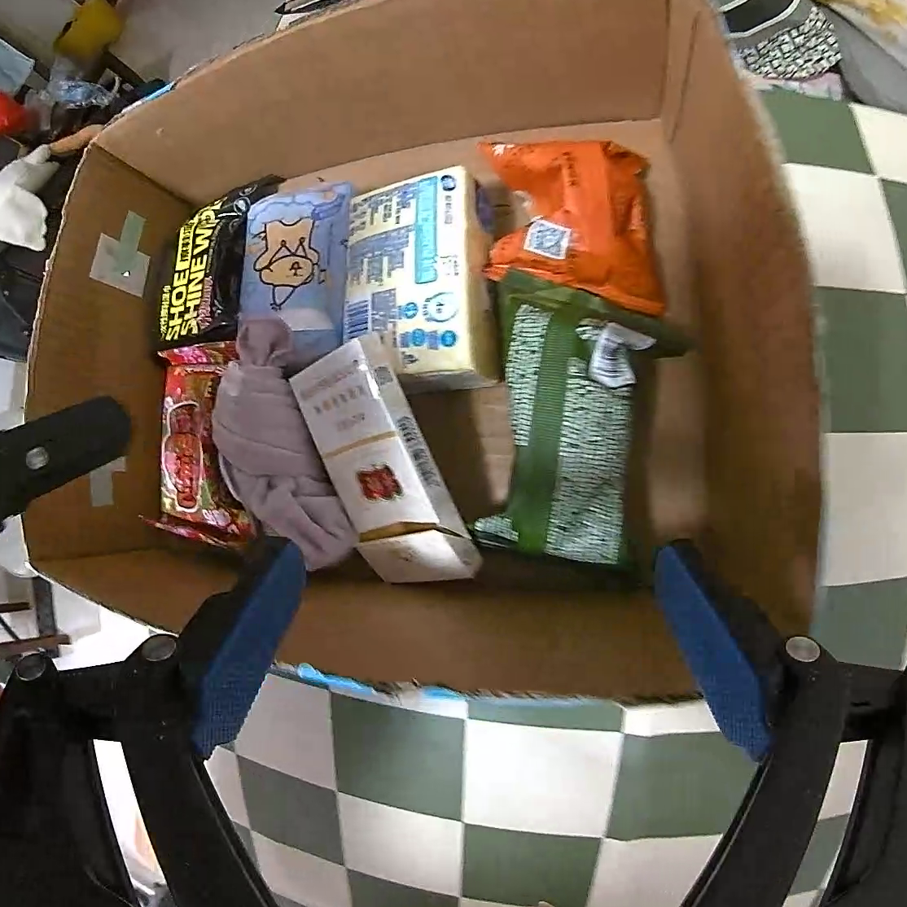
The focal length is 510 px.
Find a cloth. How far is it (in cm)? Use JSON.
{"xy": [279, 441], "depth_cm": 21.7}
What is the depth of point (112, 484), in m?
0.24
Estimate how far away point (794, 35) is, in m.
0.51
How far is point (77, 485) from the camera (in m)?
0.22
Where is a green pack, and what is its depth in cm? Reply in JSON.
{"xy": [563, 441], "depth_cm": 17.4}
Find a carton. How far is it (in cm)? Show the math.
Location: (393, 466)
Edges: (335, 350), (430, 581)
Size in pixels = sqrt((430 - 335)^2 + (581 - 350)^2) = 250 px
Physical size: about 10.6 cm
Distance from the camera = focal length * physical size / size in pixels = 510 * 10.6 / 250 = 21.6 cm
